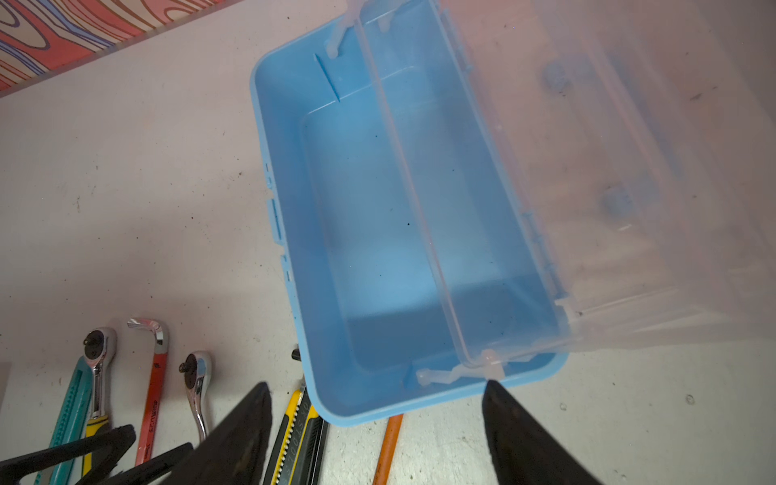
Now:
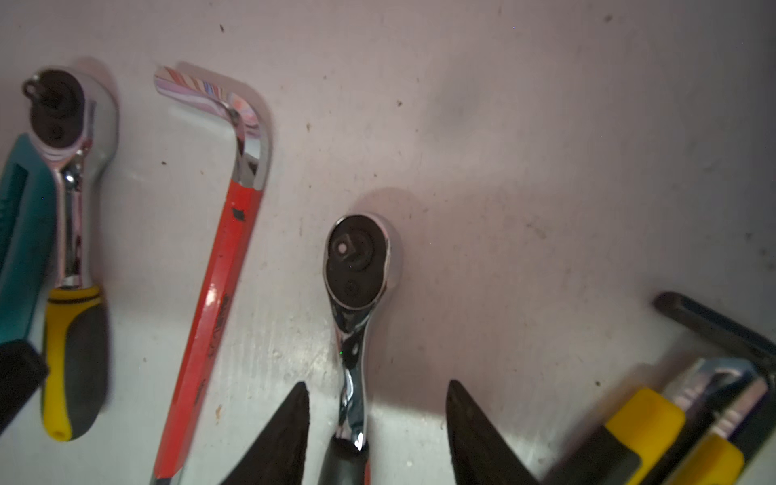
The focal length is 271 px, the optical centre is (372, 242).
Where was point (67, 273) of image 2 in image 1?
[94, 410]
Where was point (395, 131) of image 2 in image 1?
[207, 318]
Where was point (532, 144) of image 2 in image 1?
[247, 310]
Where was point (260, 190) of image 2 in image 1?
[165, 353]
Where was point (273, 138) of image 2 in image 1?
[169, 331]
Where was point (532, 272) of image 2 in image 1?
[257, 355]
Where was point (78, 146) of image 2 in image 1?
[101, 355]
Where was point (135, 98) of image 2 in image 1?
[122, 329]
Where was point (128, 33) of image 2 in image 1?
[120, 307]
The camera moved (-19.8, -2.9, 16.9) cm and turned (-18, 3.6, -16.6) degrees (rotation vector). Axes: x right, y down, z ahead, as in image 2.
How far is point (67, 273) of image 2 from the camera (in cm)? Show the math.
Match in image 1: (94, 410)
Lens distortion: small, but non-square pixels can throw off triangulation
Depth by eye ≈ 11.7 cm
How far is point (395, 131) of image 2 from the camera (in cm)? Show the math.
Match in image 1: (207, 318)
Lens distortion: small
With the camera's turn undone = (207, 318) rotated by (18, -3.6, 16.6) degrees = (182, 179)
Parallax in x = 182 - 395 = -213 px
Pixels from centre = 182 - 372 = -190 px
Depth = (focal length * move right - pixels from centre * move ahead) / parallax = (271 * (-19.8) - (-190) * 16.9) / (-213) = (-5365.8 - (-3211)) / (-213) = -2154.8 / (-213) = 10.1 cm
